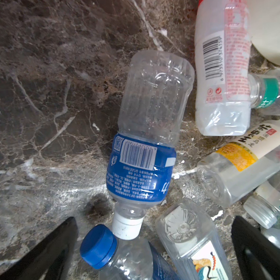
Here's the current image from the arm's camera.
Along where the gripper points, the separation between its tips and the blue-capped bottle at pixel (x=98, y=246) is 23 millimetres.
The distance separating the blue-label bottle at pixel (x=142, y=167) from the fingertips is 43 millimetres.
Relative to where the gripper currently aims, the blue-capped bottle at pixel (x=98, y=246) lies 51 millimetres left and 62 millimetres down.
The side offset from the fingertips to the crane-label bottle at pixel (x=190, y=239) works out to 38 millimetres right.
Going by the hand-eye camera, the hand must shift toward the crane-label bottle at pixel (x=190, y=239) down.
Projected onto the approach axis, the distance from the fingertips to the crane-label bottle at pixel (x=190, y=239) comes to 37 millimetres.
